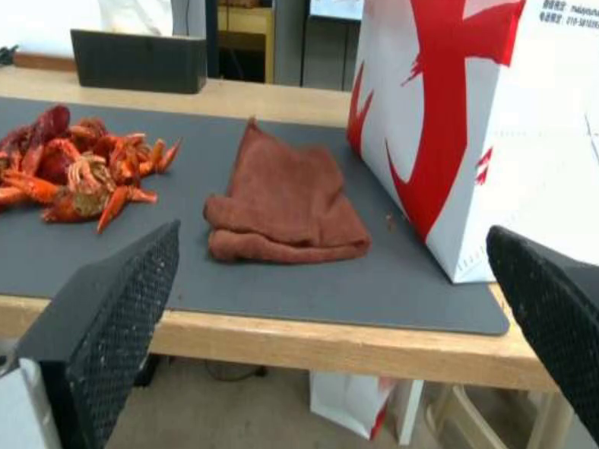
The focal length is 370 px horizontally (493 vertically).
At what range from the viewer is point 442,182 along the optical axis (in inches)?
11.82

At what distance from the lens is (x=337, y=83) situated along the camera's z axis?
273.3 centimetres

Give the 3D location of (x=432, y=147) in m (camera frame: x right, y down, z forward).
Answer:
(0.112, -0.049, 0.312)

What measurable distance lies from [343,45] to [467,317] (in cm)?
258.2

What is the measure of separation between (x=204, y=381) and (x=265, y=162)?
0.849m

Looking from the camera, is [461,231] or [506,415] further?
[506,415]

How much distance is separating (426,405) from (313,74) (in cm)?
208.2

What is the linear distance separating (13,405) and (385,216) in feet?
1.107

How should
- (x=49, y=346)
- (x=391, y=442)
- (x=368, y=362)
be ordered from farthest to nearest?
1. (x=391, y=442)
2. (x=368, y=362)
3. (x=49, y=346)

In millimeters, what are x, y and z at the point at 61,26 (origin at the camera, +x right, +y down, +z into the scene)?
(-527, -330, 811)

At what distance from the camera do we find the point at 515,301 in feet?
0.357

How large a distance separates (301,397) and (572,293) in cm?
103.9

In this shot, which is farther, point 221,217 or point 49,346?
point 221,217

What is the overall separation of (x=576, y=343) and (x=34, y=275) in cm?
30.5

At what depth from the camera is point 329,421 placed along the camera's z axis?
3.329 feet

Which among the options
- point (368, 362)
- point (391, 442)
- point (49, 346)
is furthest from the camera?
point (391, 442)

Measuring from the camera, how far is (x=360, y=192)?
409mm

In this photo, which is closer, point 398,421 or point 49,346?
point 49,346

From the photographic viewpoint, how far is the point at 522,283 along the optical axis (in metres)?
0.105

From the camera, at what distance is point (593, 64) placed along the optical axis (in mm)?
244

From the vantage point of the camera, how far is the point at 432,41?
30.7 cm

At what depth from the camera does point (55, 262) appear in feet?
0.899

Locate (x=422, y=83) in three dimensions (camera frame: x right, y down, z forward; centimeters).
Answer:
(10.8, -9.3, 32.4)
